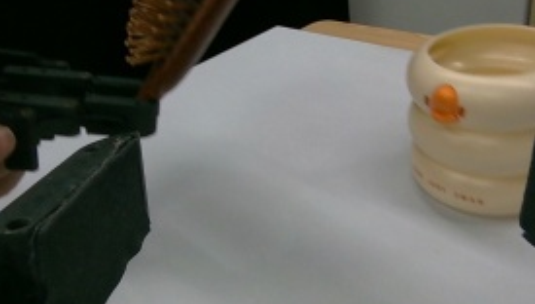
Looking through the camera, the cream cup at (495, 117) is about 21.9 cm away.
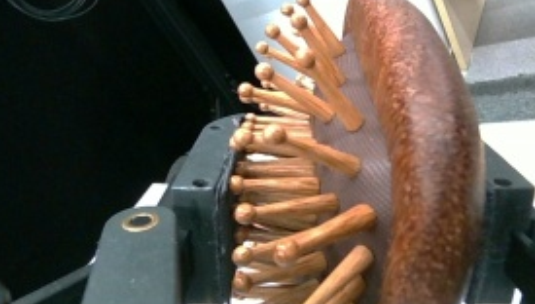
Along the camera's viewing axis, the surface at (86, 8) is 132.9 cm out.
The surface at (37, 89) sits 125.4 cm from the camera.
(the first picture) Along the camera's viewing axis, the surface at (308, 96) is 45.2 cm out.
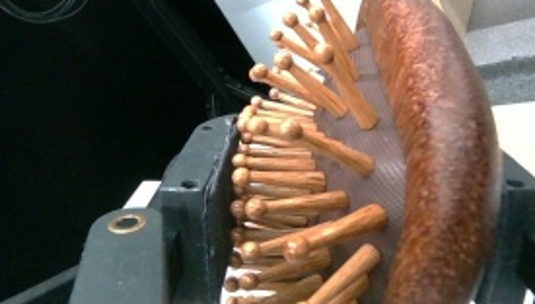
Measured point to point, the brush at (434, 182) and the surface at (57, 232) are 143.2 cm apart.
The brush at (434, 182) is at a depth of 6.3 cm.
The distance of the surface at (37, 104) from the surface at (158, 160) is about 43.3 cm.
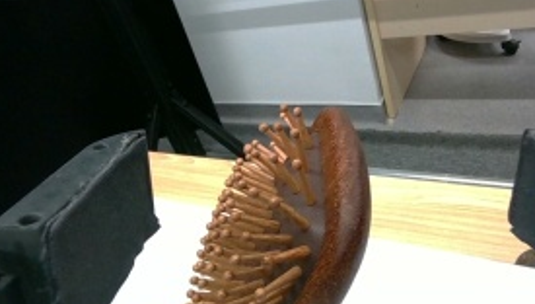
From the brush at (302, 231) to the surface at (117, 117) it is 156.4 cm.
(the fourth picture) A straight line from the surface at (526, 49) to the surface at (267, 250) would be 187.8 cm long.
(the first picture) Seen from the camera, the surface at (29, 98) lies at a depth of 24.1 cm.
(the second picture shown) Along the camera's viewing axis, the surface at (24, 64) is 122.8 cm out.
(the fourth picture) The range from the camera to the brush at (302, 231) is 12.1 cm.
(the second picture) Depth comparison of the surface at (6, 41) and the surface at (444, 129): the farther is the surface at (6, 41).
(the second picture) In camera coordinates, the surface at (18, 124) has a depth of 122.6 cm.
